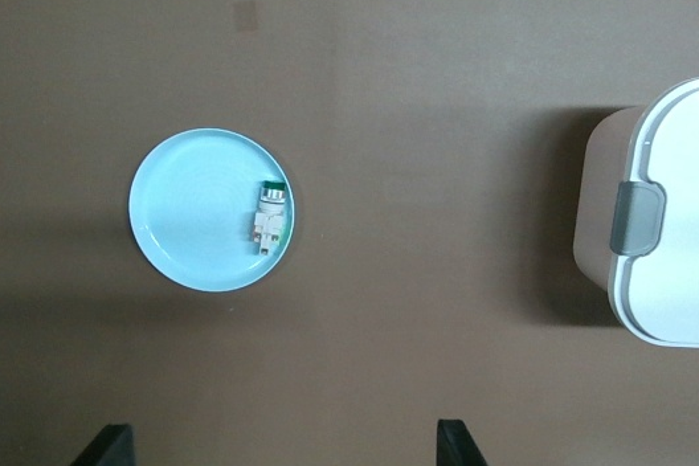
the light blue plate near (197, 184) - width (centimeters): 18.5
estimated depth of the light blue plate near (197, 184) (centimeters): 58.1
